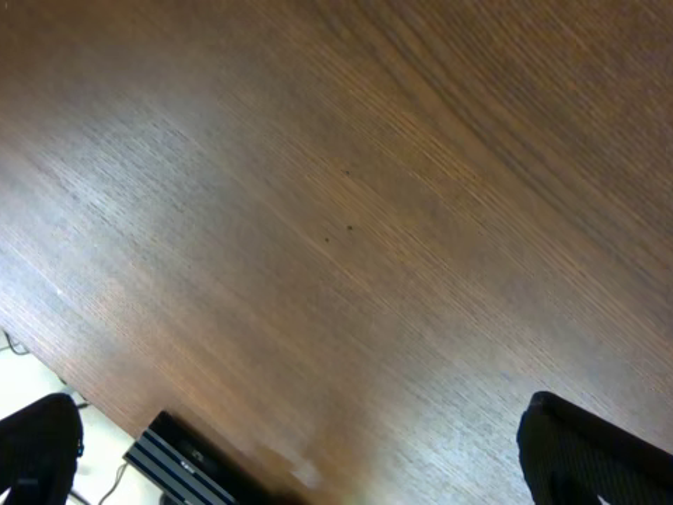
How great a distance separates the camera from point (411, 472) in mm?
333

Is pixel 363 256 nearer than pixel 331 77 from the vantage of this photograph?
No

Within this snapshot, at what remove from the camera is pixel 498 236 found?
0.25 meters

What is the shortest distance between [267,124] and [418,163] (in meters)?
0.09

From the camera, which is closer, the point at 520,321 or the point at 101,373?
the point at 520,321

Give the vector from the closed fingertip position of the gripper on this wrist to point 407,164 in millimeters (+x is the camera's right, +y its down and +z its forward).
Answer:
(45, -82, 155)

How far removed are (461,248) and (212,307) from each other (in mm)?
176

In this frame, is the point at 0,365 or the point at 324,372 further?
the point at 0,365

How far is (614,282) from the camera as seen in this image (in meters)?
0.25

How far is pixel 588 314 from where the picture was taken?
0.841 ft

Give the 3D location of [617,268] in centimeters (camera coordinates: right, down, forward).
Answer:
(14.5, 0.8, 24.3)

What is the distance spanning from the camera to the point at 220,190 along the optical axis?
0.933 feet

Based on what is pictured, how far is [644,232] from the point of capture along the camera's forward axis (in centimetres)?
23.4

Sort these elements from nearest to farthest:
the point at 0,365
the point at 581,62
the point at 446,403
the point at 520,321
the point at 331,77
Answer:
the point at 581,62 → the point at 331,77 → the point at 520,321 → the point at 446,403 → the point at 0,365

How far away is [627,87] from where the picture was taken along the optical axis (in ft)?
0.70

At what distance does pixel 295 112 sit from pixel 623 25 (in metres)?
0.16

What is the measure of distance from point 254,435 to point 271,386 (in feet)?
0.18

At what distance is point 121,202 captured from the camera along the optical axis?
308 mm

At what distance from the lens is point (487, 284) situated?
264 mm

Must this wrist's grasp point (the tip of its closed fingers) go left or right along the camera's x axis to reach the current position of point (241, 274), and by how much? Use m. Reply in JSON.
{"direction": "left", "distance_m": 0.057}

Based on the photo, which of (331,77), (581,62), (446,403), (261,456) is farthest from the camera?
(261,456)

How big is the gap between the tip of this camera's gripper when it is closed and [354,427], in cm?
25.4

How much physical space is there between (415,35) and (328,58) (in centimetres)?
4.5

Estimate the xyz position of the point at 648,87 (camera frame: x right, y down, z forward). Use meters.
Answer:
(0.139, -0.074, 0.211)

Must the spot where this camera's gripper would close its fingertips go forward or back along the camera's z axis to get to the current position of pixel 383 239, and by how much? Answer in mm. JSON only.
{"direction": "forward", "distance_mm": 175}

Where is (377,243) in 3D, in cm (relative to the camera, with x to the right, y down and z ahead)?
(2.4, -0.5, 27.1)

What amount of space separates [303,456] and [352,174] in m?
0.23
